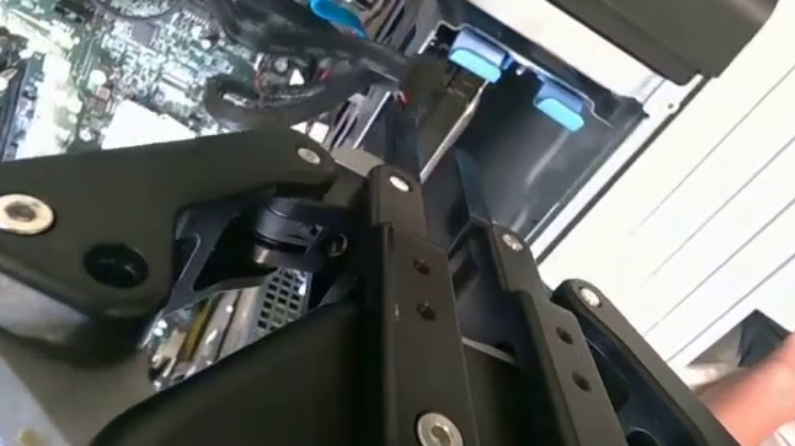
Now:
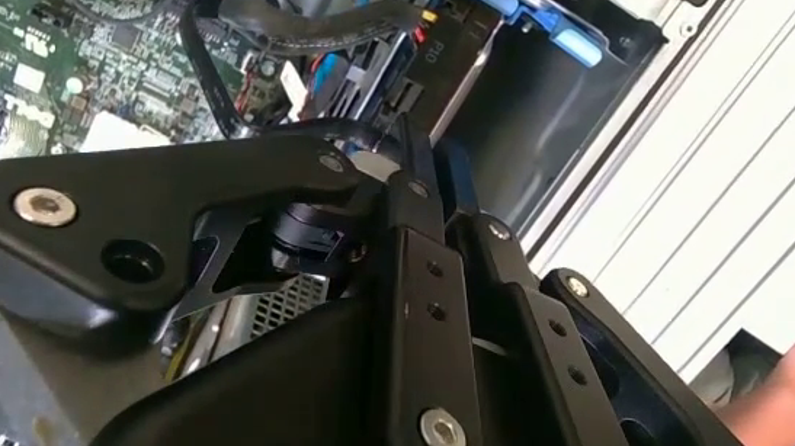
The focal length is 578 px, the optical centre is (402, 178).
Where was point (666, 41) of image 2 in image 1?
[646, 116]
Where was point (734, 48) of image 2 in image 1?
[759, 54]
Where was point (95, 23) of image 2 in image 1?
[115, 19]
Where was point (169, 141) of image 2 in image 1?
[188, 129]
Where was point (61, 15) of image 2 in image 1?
[83, 11]
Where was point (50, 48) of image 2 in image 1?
[74, 40]
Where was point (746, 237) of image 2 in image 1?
[755, 236]
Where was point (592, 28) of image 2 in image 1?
[577, 92]
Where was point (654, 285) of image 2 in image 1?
[657, 276]
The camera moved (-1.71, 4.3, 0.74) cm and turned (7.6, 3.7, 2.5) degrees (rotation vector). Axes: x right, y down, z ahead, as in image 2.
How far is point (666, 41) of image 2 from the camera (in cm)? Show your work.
Match in image 1: (646, 116)
Lens distortion: small
With the camera's turn undone = (646, 116) rotated by (-7.6, -3.7, -2.5) degrees = (601, 184)
Disparity in y = 184 - 41 = 143 px
Pixels from centre = 184 - 178 = 6 px
Depth = (focal length × move down - pixels from centre × move ahead) / disparity = (578 × 4.3 - 6 × 0.74) / 143 = (2485.4 - 4.44) / 143 = 2480.96 / 143 = 17.3 cm
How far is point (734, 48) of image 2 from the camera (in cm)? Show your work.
Match in image 1: (759, 54)
Lens distortion: small
With the camera's turn undone = (759, 54) rotated by (-7.6, -3.7, -2.5) degrees = (699, 122)
Disparity in y = 122 - 48 = 74 px
Pixels from centre = 122 - 178 = -56 px
Depth = (focal length × move down - pixels from centre × move ahead) / disparity = (578 × 4.3 - (-56) × 0.74) / 74 = (2485.4 - (-41.44)) / 74 = 2526.84 / 74 = 34.1 cm
